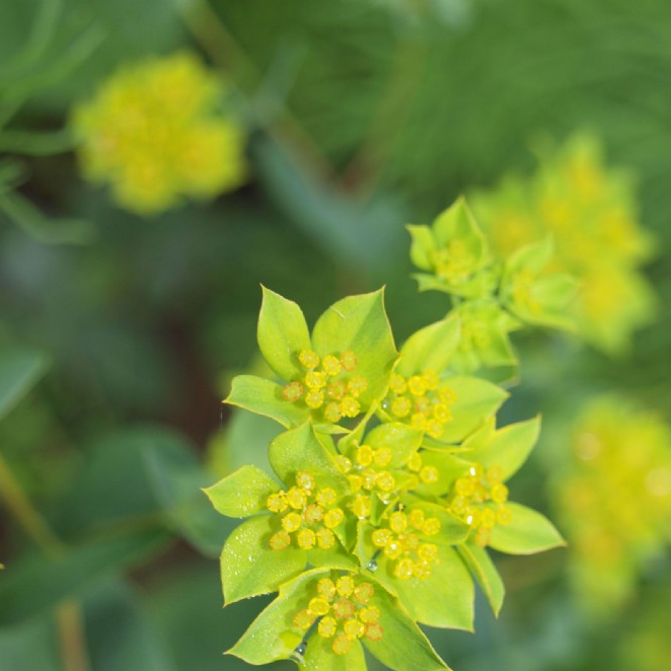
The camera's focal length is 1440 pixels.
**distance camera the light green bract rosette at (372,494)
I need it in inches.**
Close to 6.3 inches.

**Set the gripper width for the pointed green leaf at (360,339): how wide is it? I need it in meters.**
About 0.009 meters.

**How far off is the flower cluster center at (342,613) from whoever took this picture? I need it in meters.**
Depth: 0.154 meters.

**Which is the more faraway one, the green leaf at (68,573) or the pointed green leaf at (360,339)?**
The green leaf is the more distant one.

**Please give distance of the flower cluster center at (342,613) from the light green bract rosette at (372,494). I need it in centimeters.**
I'd say 1.4 centimeters.

